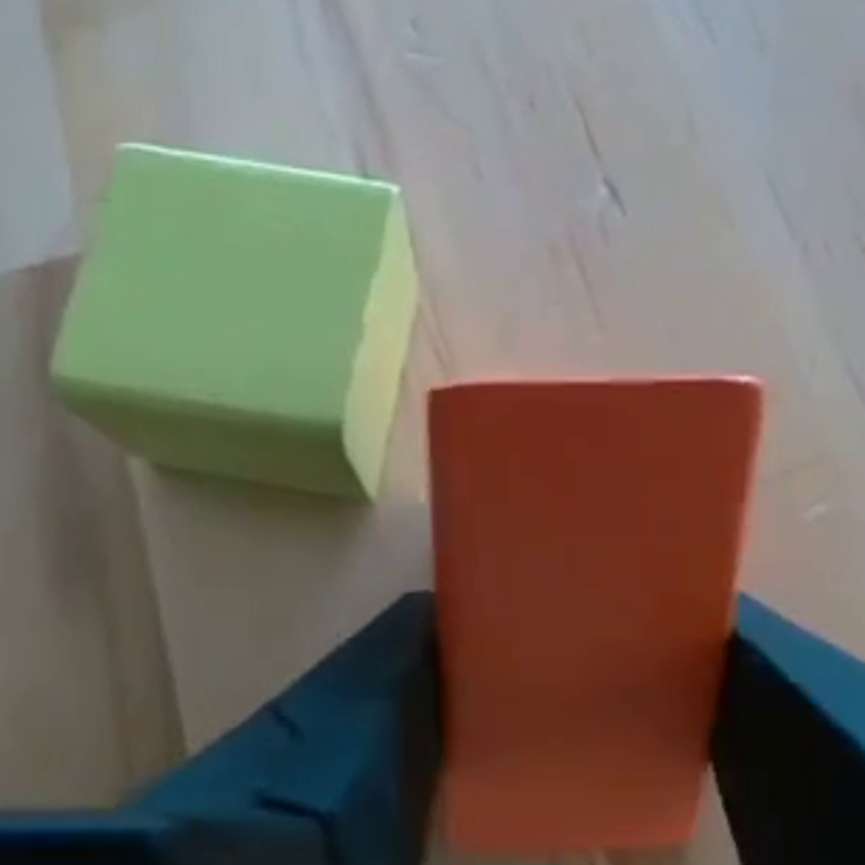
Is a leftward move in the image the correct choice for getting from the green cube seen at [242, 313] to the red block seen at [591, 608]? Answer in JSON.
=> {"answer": "no"}
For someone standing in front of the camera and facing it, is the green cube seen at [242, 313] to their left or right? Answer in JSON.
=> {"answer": "right"}
